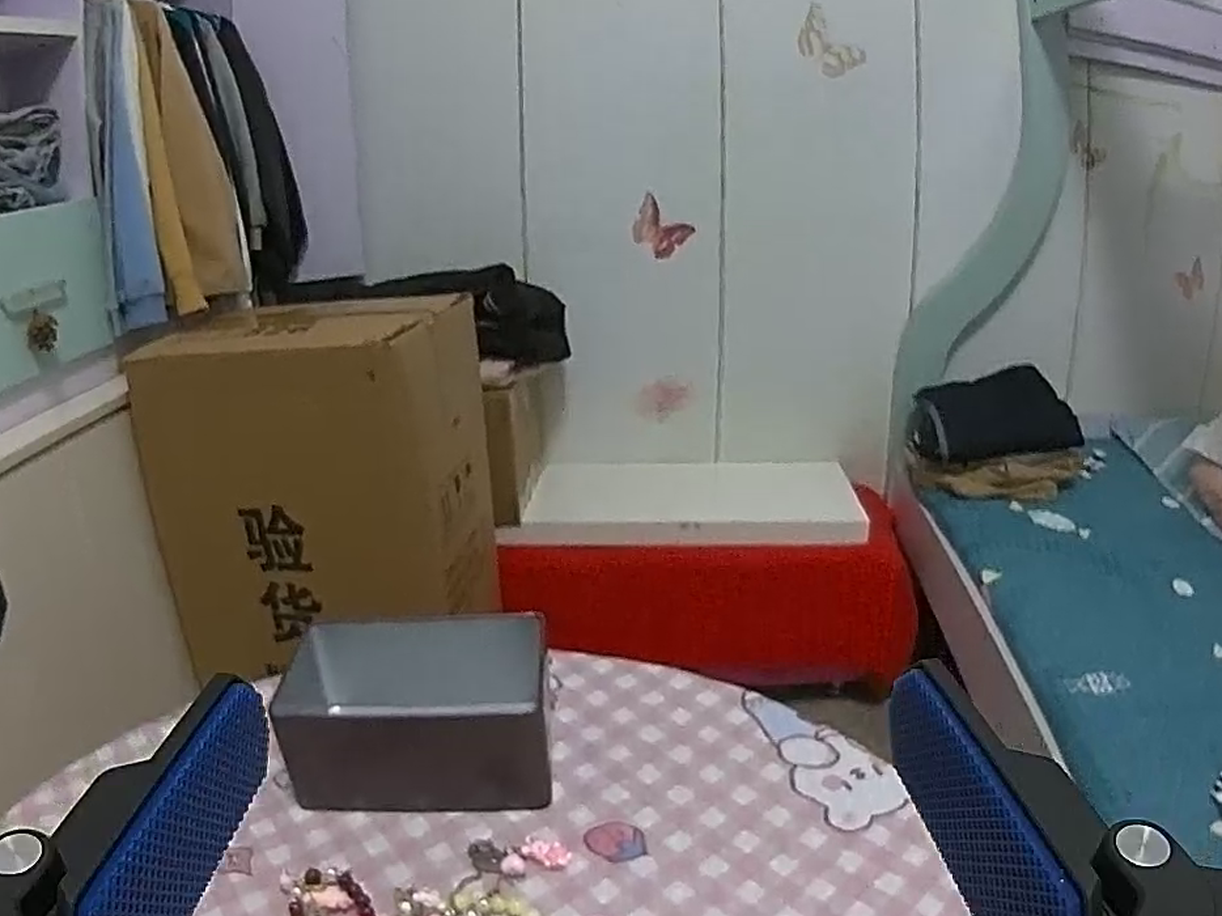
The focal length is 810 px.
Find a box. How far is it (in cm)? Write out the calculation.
Pixel: (521, 403)
Endpoints: (521, 368), (521, 509)
Size in the image = 509 - 368 = 141 px
Real size ~ 26.1 cm
Depth = focal length * real size / size in the image = 810 * 26.1 / 141 = 149.9 cm
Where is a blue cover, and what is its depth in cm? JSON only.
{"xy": [1205, 704], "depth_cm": 76.4}
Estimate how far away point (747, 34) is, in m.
1.42
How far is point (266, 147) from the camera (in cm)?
142.5
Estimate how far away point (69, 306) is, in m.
1.04
